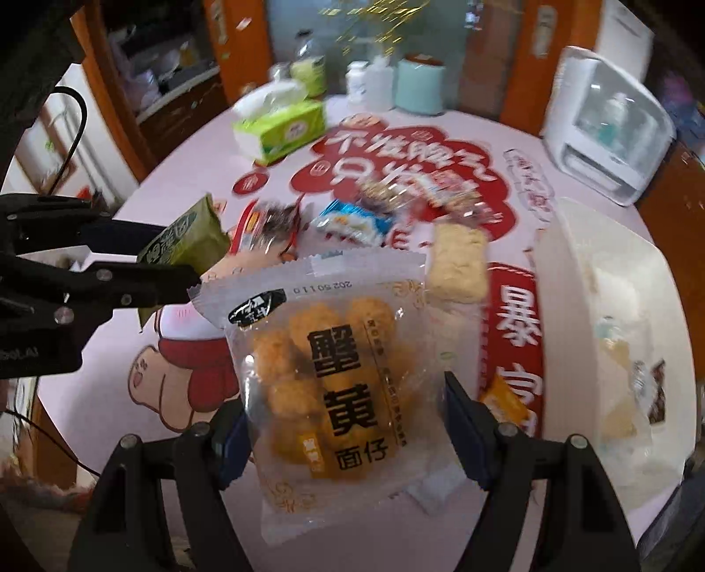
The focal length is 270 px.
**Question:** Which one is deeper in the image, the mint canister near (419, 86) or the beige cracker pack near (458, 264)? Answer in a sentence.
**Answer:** I think the mint canister.

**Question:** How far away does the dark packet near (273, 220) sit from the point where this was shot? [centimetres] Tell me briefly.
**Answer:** Around 28.5 centimeters.

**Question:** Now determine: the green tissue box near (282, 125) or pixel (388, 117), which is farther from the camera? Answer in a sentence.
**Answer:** Pixel (388, 117) is further.

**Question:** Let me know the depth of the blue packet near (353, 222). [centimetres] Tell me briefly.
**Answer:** Somewhere near 27.7 centimeters.

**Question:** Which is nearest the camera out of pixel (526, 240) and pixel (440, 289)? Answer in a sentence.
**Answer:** Pixel (440, 289) is closest.

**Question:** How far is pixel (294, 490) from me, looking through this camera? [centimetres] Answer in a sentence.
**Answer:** It's about 8.1 centimeters away.

